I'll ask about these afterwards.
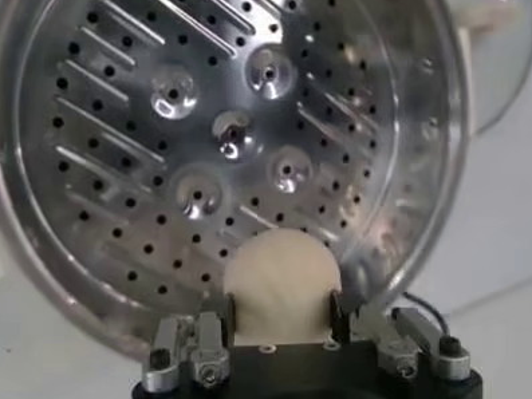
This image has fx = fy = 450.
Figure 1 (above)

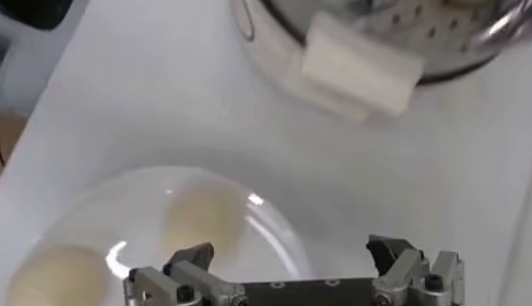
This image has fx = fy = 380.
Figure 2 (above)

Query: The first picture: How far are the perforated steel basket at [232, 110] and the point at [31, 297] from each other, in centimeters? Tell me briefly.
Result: About 28.8cm, straight-line.
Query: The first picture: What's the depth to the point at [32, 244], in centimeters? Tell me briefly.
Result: The camera is 23.1cm from the point at [32, 244].
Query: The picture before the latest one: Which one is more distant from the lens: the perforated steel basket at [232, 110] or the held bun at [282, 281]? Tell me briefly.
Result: The perforated steel basket lies farther out.
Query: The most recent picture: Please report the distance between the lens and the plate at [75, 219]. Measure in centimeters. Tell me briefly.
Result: Somewhere near 39.3cm.
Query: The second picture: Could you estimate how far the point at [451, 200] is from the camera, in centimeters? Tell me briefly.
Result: Its depth is about 48.0cm.
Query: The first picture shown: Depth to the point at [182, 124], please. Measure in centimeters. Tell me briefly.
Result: That's 30.7cm.
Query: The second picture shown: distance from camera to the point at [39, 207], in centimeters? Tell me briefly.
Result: Maybe 40.5cm.
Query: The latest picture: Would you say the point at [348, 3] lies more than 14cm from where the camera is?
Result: yes
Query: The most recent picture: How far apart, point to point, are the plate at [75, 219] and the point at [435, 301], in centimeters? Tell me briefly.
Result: roughly 36.1cm
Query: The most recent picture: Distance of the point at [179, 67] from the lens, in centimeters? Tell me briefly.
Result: About 45.0cm from the camera.
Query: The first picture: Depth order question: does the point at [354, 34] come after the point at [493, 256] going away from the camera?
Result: no
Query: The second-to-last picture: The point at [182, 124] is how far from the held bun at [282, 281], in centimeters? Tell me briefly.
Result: Straight line: 14.5cm.
